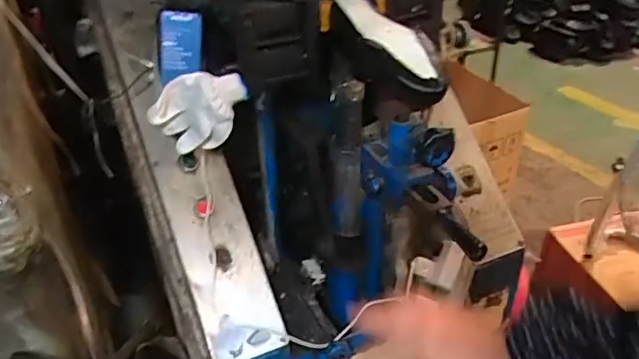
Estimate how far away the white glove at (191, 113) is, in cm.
82.6
